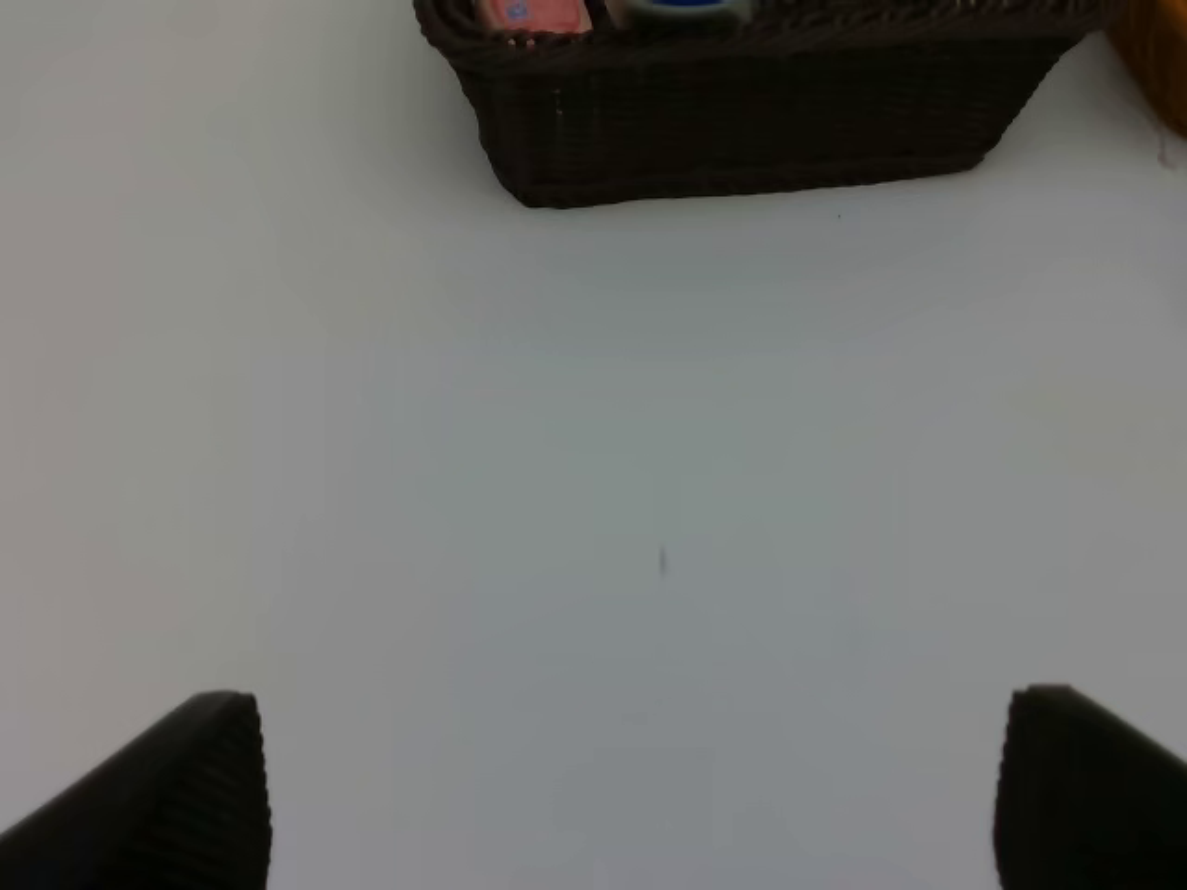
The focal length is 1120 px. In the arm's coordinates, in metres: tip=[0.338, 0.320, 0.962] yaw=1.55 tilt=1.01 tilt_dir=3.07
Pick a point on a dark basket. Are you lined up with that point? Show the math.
Dark basket: at (829, 91)
Spot straight below the gripper: below the image
Error right in the image ≈ 0.108 m
Error up in the image ≈ 0.347 m
Image right, in the arm's axes = (cos(yaw), sin(yaw)) = (cos(1.55), sin(1.55)) = (0.021, 1.000)
Image up, in the arm's axes = (-sin(yaw), cos(yaw)) = (-1.000, 0.021)
Move = error right × image right + error up × image up = 0.108 × (0.021, 1.000) + 0.347 × (-1.000, 0.021) = (-0.345, 0.115) m
Goal = tip + move = (0.338, 0.320) + (-0.345, 0.115) = (-0.007, 0.435) m
Distance to move = √((-0.345)² + 0.115²) = 0.364 m
Lined up (within 0.02 m)? 0.364 ≥ 0.02, so no
